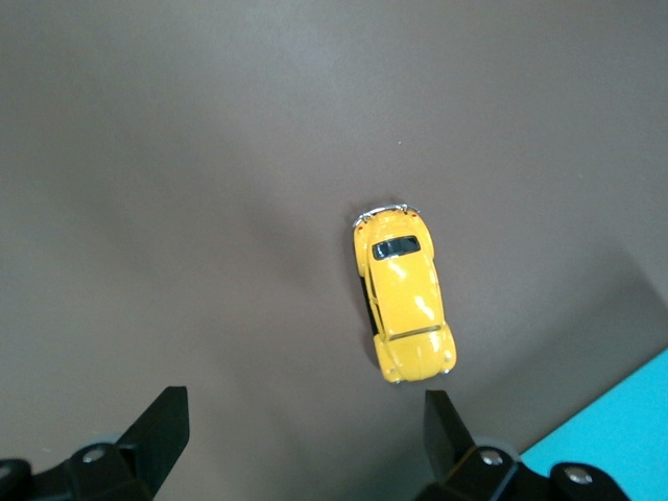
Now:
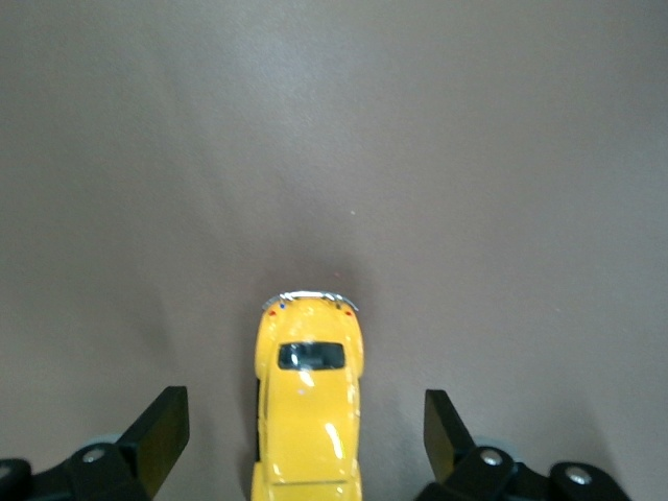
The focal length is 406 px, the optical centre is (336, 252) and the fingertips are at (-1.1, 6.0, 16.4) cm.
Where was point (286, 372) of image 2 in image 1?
[381, 261]
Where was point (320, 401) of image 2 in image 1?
[408, 275]
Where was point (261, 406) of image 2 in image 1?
[369, 291]
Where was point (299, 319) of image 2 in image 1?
[380, 227]
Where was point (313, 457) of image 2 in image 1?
[412, 314]
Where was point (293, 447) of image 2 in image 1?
[397, 310]
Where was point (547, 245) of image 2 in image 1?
[561, 126]
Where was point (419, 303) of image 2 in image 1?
[465, 196]
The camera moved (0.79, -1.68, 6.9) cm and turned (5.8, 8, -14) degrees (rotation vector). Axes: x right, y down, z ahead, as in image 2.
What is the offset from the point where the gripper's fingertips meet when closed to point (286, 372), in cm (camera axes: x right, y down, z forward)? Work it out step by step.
Match in image 1: (381, 261)
Lens distortion: small
With the camera's turn undone = (381, 261) rotated by (-5.8, -8, 14) degrees = (316, 306)
Disparity in y = 306 - 372 = -66 px
Pixels from centre = 306 - 252 = 54 px
Depth = (focal length * move down - pixels from centre * move ahead) / disparity = (406 * (-1.68) - 54 * 6.9) / (-66) = (-682.08 - 372.6) / (-66) = -1054.68 / (-66) = 16.0 cm
Right of the camera = (x - centre x) * depth / focal length = (286 - 336) * 16.0 / 406 = -2.0 cm
Down from the camera = (y - centre y) * depth / focal length = (372 - 252) * 16.0 / 406 = 4.7 cm
Offset = (right, down, depth) - fingertips = (-2.0, 4.7, 16.0) - (-1.1, 6.0, 16.4) = (-0.9, -1.3, -0.4) cm
Is that point where the fingertips would close? maybe
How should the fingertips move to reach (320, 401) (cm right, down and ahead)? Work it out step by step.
Match in image 1: (408, 275)
Lens distortion: small
With the camera's turn undone = (408, 275) rotated by (-5.8, -8, 14) degrees = (339, 326)
Disparity in y = 326 - 401 = -75 px
Pixels from centre = 326 - 252 = 74 px
Depth = (focal length * move down - pixels from centre * move ahead) / disparity = (406 * (-1.68) - 74 * 6.9) / (-75) = (-682.08 - 510.6) / (-75) = -1192.68 / (-75) = 15.9 cm
Right of the camera = (x - centre x) * depth / focal length = (320 - 336) * 15.9 / 406 = -0.6 cm
Down from the camera = (y - centre y) * depth / focal length = (401 - 252) * 15.9 / 406 = 5.8 cm
Offset = (right, down, depth) - fingertips = (-0.6, 5.8, 15.9) - (-1.1, 6.0, 16.4) = (0.5, -0.2, -0.5) cm
Is that point where the fingertips would close? yes
